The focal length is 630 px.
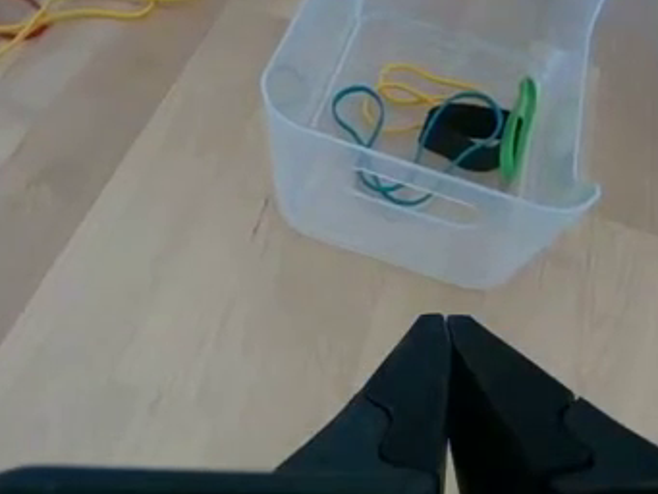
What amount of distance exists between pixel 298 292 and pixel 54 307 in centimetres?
10.2

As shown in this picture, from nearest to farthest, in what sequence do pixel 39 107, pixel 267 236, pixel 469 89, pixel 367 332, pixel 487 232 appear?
pixel 487 232
pixel 367 332
pixel 267 236
pixel 39 107
pixel 469 89

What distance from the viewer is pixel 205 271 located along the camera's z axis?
286 millimetres

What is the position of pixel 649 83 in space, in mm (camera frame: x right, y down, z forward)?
(211, -107, 395)

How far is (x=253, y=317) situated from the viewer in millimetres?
277

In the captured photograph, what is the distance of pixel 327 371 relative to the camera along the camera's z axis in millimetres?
268

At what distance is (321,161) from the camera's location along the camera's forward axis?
0.25m

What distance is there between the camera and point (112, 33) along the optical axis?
0.36 m

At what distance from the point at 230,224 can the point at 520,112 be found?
166 millimetres

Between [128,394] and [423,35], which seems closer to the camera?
[128,394]

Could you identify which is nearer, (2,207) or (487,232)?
(487,232)

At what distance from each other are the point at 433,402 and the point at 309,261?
22.3 cm

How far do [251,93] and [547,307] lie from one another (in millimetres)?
193

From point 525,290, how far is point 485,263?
3.9 centimetres

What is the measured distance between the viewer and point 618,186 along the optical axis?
34.4 centimetres

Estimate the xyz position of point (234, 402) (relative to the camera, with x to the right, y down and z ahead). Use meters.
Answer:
(-0.038, 0.063, 0.257)

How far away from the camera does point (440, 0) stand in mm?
377

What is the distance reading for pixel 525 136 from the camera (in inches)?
13.55

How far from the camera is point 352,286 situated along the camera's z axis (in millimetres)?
290

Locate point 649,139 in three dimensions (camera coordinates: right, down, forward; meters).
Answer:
(0.196, -0.065, 0.367)

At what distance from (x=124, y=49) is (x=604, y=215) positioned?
280 mm

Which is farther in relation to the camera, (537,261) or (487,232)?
(537,261)

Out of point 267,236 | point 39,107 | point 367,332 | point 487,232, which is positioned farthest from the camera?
point 39,107
